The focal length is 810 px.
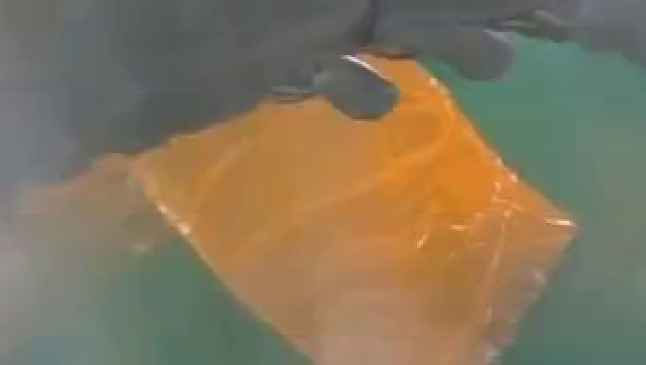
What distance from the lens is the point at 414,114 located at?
29.9 cm

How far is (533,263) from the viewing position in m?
0.282

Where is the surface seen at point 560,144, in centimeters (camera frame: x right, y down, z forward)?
(9.8, -1.7, 32.9)

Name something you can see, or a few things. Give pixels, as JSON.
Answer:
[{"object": "sheet", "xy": [359, 246]}]

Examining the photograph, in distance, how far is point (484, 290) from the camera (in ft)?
0.894

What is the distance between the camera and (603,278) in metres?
0.301

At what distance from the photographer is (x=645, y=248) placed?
0.319m

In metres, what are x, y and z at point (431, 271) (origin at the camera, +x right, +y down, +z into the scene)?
(0.037, 0.030, 0.271)

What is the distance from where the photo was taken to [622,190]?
330mm

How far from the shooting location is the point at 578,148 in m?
0.332

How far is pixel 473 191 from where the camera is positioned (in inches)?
11.40
